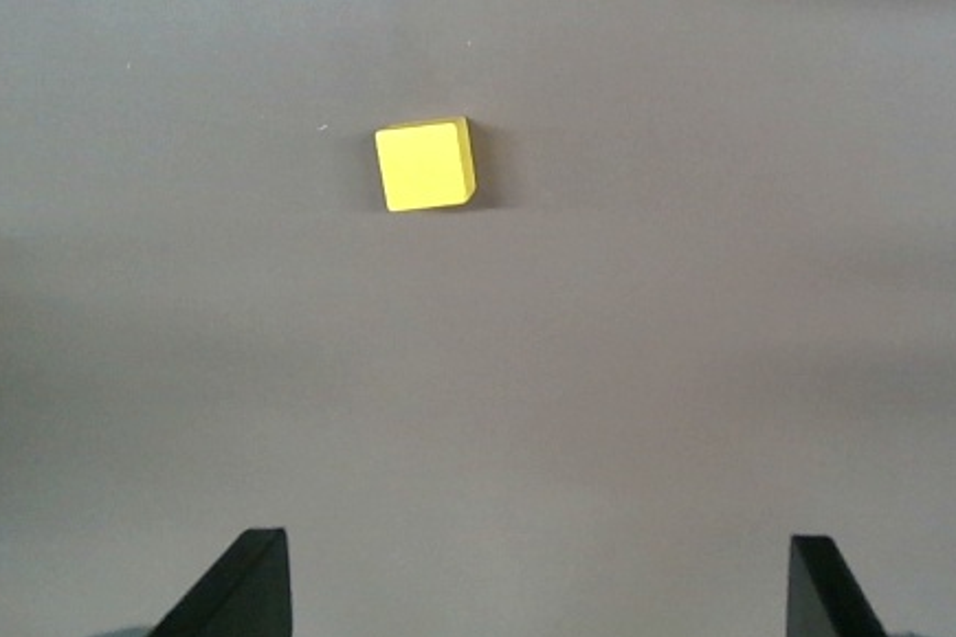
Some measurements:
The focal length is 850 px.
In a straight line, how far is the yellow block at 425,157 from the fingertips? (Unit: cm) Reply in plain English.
The yellow block at 425,157 is 38.4 cm away.
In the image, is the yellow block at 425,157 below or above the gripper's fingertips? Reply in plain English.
In the image, the yellow block at 425,157 is above the gripper's fingertips.
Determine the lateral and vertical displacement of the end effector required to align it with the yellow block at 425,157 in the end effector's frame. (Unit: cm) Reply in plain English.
Move 9.4 cm to the left and 7.3 cm up.
